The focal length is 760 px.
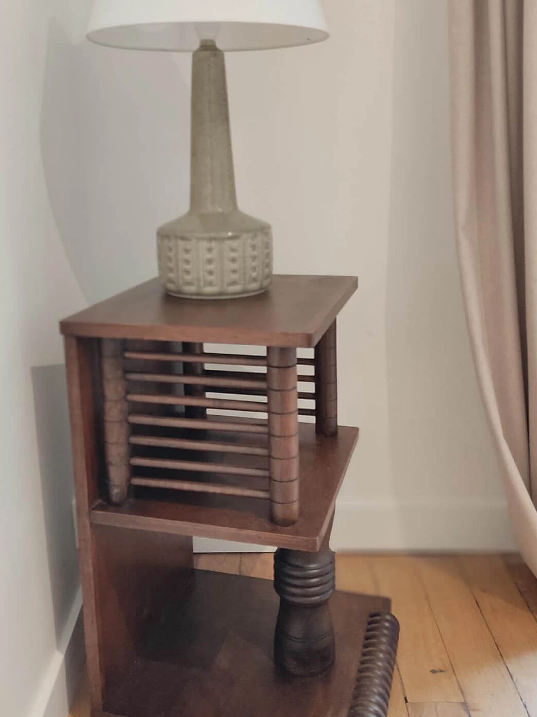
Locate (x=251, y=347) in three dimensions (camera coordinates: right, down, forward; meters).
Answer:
(-0.04, -0.03, 1.76)

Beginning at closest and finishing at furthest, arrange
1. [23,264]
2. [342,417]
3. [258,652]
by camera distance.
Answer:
1. [23,264]
2. [258,652]
3. [342,417]

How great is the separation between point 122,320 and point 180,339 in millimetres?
106

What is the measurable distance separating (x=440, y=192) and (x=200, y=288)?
0.75 m

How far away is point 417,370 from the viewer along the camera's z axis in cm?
183

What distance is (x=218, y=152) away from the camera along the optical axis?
4.04 ft

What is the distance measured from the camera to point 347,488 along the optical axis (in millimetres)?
1927

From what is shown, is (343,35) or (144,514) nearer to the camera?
(144,514)

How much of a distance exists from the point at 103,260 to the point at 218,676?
913 mm

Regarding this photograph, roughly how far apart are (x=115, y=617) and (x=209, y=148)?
2.74ft

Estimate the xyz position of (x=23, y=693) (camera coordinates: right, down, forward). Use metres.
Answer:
(-0.38, 0.52, 1.20)

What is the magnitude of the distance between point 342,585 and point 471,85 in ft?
3.71

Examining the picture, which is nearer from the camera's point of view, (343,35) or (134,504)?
(134,504)

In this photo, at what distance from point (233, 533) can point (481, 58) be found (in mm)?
1063

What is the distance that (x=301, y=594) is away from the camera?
4.45ft

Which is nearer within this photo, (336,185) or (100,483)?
(100,483)

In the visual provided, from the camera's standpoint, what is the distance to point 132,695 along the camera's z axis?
1353mm

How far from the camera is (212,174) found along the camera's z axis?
123cm

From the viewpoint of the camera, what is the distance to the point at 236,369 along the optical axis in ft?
5.84

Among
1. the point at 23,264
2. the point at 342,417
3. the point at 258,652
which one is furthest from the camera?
the point at 342,417

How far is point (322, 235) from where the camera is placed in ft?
5.72

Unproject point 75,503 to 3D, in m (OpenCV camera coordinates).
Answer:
(-0.34, 0.25, 1.33)

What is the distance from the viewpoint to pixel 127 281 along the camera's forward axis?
5.76ft
